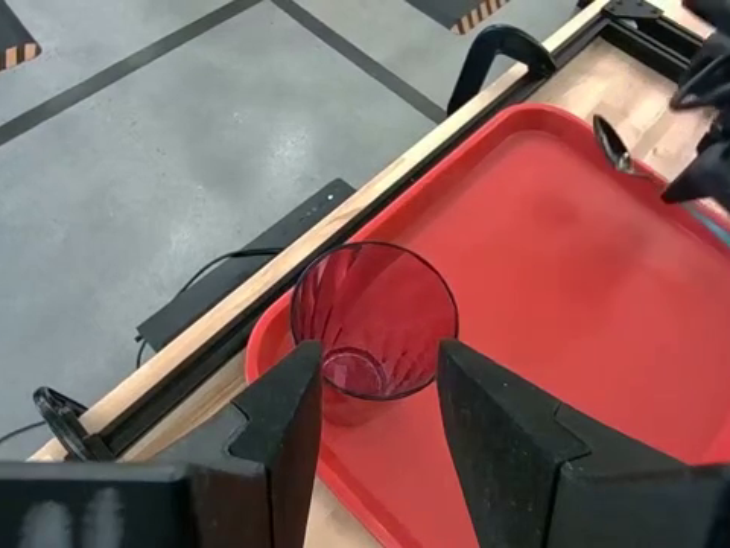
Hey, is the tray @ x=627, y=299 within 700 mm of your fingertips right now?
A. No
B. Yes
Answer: B
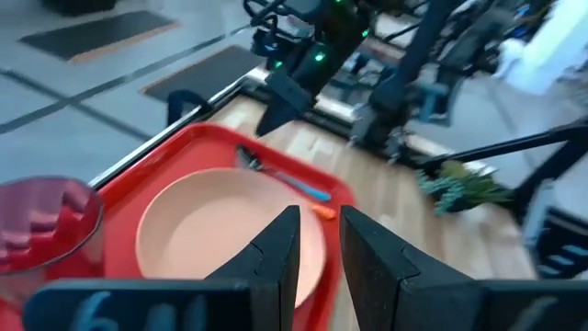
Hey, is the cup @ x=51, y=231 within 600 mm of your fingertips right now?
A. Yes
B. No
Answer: A
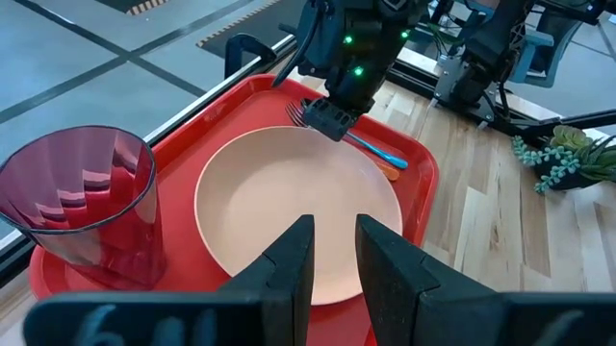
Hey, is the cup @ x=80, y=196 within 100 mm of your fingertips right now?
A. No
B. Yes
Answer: A
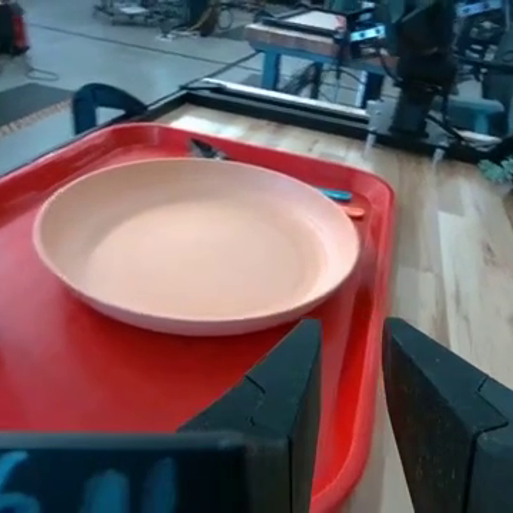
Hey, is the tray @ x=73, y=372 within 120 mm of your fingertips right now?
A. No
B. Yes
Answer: A
